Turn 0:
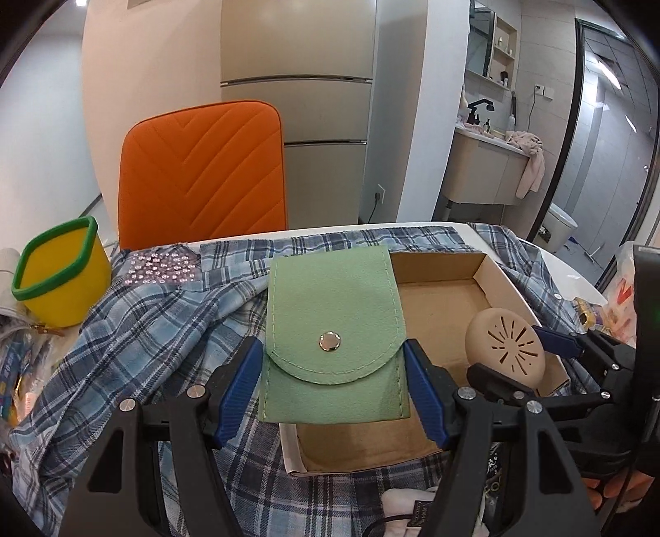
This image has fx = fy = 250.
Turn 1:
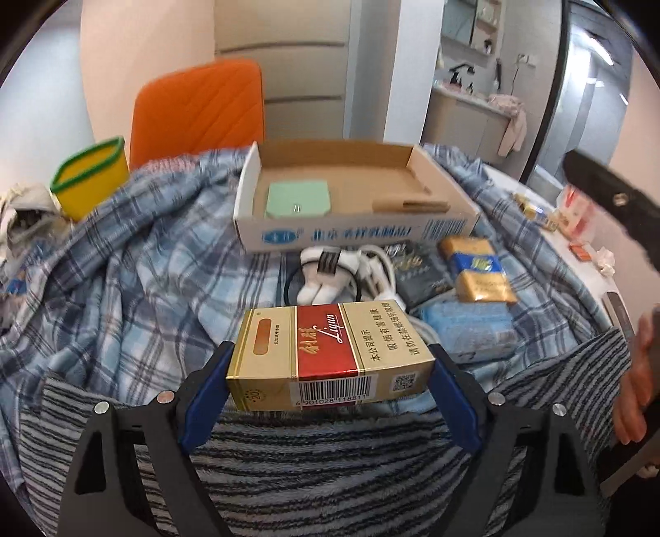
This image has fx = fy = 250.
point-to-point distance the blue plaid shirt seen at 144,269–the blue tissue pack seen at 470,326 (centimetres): 26.5
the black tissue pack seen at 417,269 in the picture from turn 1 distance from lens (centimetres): 19.4
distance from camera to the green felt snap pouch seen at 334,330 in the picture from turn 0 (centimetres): 11.5
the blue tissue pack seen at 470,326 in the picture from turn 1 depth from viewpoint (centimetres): 15.5
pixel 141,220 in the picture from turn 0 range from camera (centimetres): 38.1
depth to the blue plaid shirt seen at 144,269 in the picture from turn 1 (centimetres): 17.9
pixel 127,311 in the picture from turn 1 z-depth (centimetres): 16.8
